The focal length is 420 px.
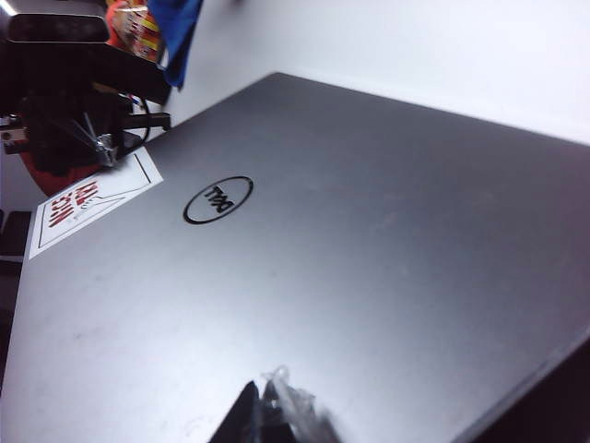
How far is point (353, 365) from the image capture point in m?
0.116

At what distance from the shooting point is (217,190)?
9.31 inches

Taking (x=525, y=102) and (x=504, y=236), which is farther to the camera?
(x=525, y=102)

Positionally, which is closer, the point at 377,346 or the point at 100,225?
the point at 377,346

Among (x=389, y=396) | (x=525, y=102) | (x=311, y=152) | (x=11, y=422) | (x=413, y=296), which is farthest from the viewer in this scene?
(x=311, y=152)

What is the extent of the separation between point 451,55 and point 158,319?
7.98 inches

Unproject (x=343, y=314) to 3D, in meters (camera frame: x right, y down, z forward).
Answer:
(0.013, 0.029, 0.131)

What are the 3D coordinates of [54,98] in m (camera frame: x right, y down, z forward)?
(-0.195, -0.097, 0.334)

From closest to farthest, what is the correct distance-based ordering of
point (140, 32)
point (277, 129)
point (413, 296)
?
point (413, 296) < point (277, 129) < point (140, 32)

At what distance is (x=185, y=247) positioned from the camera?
20.0 centimetres

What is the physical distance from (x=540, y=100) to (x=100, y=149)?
11.31 inches

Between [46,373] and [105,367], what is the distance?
0.098 ft

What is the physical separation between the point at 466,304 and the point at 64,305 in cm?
17.7

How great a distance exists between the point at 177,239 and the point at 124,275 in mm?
29

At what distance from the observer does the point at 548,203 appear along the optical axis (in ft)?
0.455

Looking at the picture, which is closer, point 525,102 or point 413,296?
point 413,296

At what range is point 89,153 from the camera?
329mm

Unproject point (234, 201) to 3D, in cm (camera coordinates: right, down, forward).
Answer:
(-3.4, -1.0, 21.9)

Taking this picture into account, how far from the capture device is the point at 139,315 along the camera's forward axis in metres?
0.171

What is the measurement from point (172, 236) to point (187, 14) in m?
0.598

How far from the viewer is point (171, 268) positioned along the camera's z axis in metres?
0.190

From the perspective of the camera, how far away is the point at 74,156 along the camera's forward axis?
0.334 m

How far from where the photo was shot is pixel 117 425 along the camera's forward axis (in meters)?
0.131
